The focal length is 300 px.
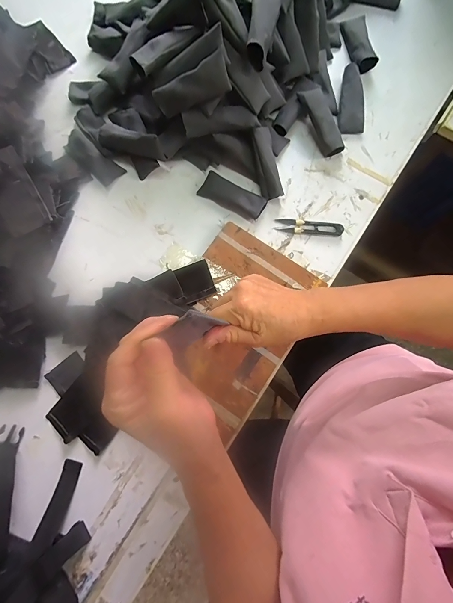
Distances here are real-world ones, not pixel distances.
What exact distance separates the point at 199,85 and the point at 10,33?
392mm

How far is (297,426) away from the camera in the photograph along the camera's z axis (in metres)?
0.404

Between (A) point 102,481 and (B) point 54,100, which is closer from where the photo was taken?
(A) point 102,481

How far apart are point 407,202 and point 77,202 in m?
0.859

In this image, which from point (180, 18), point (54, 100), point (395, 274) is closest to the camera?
point (180, 18)

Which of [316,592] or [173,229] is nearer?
[316,592]

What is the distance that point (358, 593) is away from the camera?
0.199 m

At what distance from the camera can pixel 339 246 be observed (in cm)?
46.1

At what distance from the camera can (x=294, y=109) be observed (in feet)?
1.529

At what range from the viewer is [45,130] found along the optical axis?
1.614 ft

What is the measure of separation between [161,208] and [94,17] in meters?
0.380

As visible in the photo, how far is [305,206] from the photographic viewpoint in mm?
473

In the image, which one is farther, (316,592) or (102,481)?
(102,481)

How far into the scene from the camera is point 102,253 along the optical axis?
463 millimetres

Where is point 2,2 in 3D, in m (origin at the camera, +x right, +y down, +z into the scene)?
(-0.409, -0.547, 0.550)

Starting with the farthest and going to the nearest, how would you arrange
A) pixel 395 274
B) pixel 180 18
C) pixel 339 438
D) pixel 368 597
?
pixel 395 274
pixel 180 18
pixel 339 438
pixel 368 597

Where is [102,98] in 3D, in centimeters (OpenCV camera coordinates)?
(-19.7, -32.4, 47.9)

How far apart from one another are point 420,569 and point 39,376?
0.456 metres

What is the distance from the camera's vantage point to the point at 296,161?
1.595ft

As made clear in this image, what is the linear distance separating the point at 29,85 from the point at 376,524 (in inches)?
29.02

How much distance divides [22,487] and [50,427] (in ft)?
0.265

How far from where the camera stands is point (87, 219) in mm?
476

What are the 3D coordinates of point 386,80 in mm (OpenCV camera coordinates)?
(268, -370, 504)
